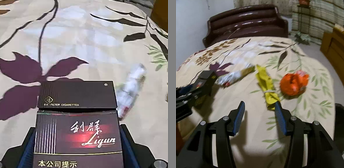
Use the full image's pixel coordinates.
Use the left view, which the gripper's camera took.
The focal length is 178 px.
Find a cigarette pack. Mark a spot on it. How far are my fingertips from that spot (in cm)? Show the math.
Where the fingertips would meet: pixel (77, 133), depth ≈ 13.1 cm
Cigarette pack: pixel (77, 153), depth ≈ 10.0 cm
Forward = object depth - fingertip depth = 10.0 - 13.1 = -3.1 cm
Right of the fingertips ≈ 0.0 cm
Down from the fingertips ≈ 0.4 cm
Distance = sqrt(forward^2 + right^2 + down^2) = sqrt((-3.1)^2 + 0.0^2 + 0.4^2) = 3.1 cm
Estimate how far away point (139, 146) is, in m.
0.093
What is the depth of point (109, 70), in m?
0.212
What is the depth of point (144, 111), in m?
0.179
